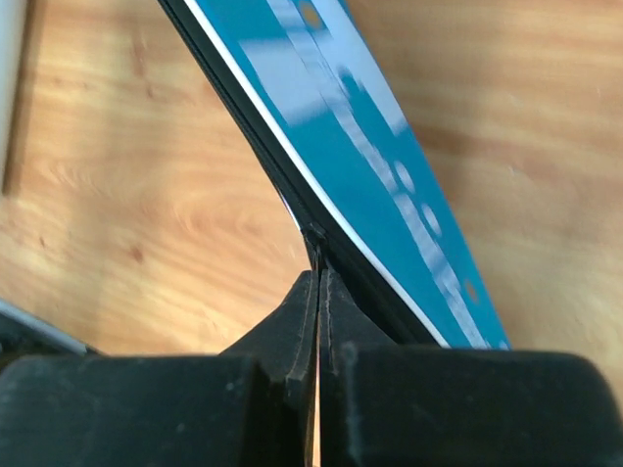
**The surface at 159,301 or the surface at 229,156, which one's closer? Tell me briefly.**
Should be the surface at 229,156.

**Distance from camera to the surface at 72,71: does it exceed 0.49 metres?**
no

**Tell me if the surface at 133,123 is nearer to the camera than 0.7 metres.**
yes

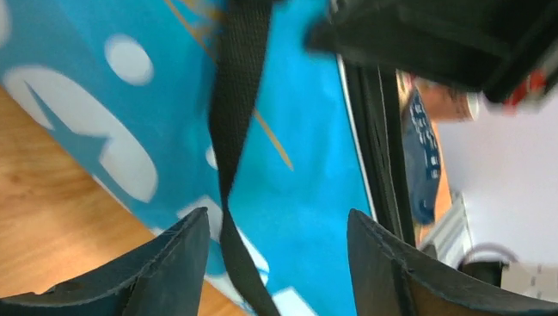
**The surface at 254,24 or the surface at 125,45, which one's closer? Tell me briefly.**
Should be the surface at 254,24.

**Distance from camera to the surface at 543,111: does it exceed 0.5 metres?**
yes

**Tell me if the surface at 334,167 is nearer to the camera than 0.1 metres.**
no

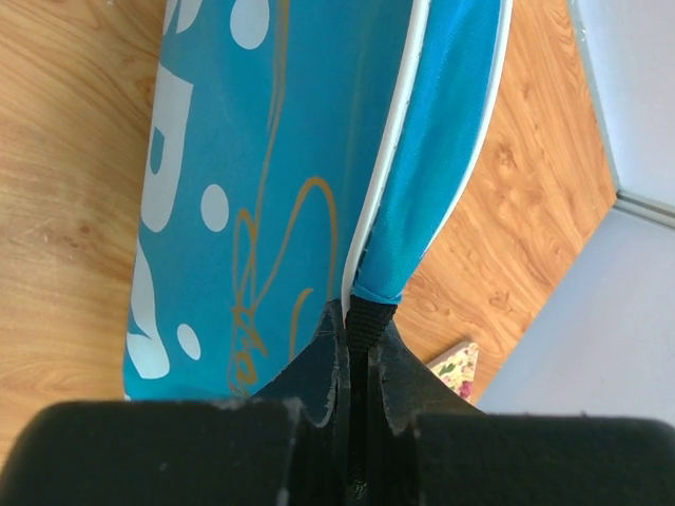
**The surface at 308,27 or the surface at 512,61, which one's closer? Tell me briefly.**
Should be the surface at 308,27.

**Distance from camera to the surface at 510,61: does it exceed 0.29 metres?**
yes

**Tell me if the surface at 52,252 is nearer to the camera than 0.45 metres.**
yes

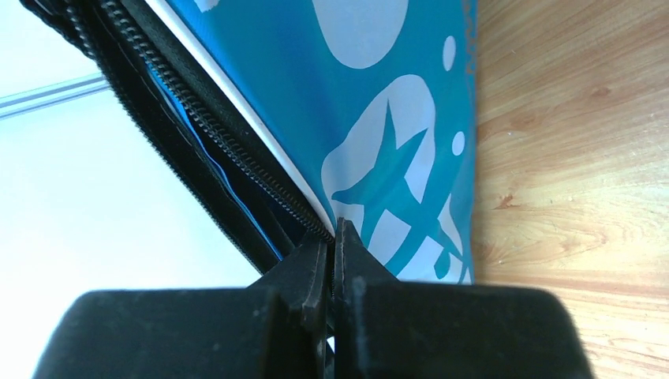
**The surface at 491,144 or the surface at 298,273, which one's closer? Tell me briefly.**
Should be the surface at 298,273.

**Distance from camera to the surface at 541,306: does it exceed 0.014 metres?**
yes

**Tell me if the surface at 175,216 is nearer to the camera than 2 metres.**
yes

